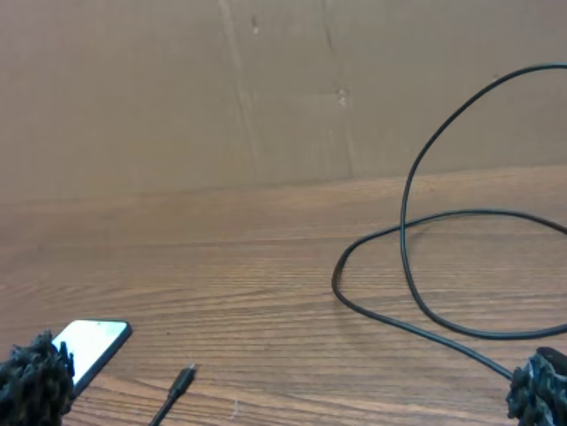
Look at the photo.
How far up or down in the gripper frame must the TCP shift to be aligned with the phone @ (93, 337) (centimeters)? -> Down: 22cm
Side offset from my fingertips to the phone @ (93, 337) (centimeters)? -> Left: 20cm
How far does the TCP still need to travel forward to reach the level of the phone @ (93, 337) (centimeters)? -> 26cm
